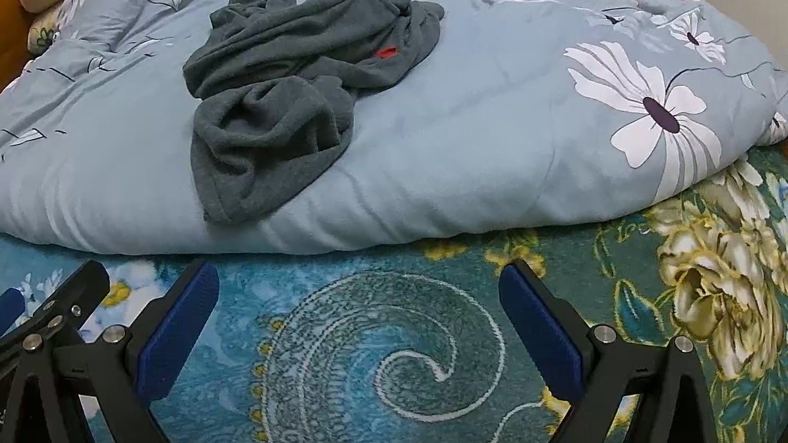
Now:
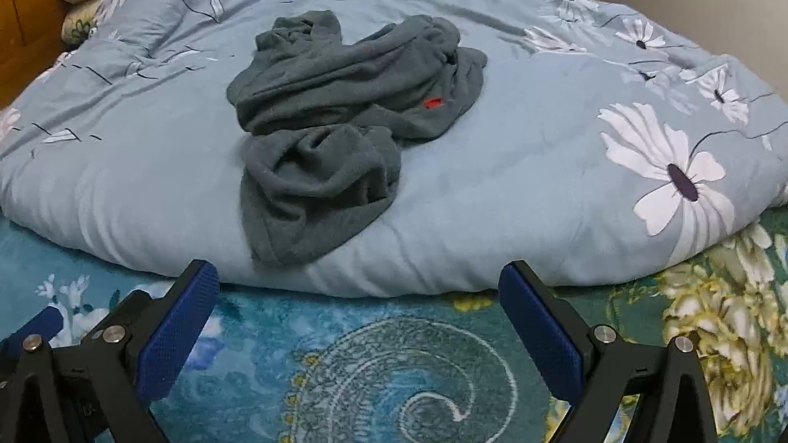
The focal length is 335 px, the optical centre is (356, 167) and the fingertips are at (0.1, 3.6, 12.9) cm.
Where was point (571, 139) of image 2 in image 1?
[536, 78]
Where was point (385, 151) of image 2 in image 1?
[334, 98]
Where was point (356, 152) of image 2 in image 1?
[300, 99]
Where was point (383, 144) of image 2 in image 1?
[332, 91]
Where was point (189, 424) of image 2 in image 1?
[162, 406]
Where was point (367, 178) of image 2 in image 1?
[314, 124]
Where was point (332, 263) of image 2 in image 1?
[286, 217]
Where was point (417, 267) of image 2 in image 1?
[376, 214]
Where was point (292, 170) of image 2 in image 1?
[239, 125]
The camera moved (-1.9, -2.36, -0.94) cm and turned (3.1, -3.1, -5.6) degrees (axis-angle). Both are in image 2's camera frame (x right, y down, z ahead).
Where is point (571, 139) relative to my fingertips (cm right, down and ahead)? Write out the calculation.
Same point in image 1: (536, 78)
Lens distortion: too large to triangulate
Depth by eye ≈ 26.1 cm
Right of the camera ≈ 19.7 cm
Down from the camera ≈ -2.5 cm
Offset = (right, down, depth) − fingertips = (19.7, -2.5, 26.1) − (0.1, 3.6, 12.9) = (19.6, -6.1, 13.2) cm
Would the fingertips close on that exact spot? no
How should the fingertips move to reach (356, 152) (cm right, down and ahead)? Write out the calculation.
Same point in image 1: (300, 99)
Lens distortion: small
Corrected for the turn = (300, 99) rotated by (-3.1, 3.1, 5.6) degrees = (325, 114)
Shift in y = 114 − 152 = -38 px
Pixels from centre = 114 − 167 = -53 px
Depth = (focal length × move down − pixels from centre × move ahead) ÷ shift = (335 × (-2.36) − (-53) × (-0.94)) ÷ (-38) = (-790.6 − 49.82) ÷ (-38) = -840.42 ÷ (-38) = 22.1 cm
Right of the camera = (x − centre x) × depth ÷ focal length = (356 − 356) × 22.1 ÷ 335 = 0.0 cm
Down from the camera = (y − centre y) × depth ÷ focal length = (152 − 167) × 22.1 ÷ 335 = -1.0 cm
Offset = (right, down, depth) − fingertips = (0.0, -1.0, 22.1) − (0.1, 3.6, 12.9) = (-0.1, -4.6, 9.2) cm
Would the fingertips close on that exact spot? no
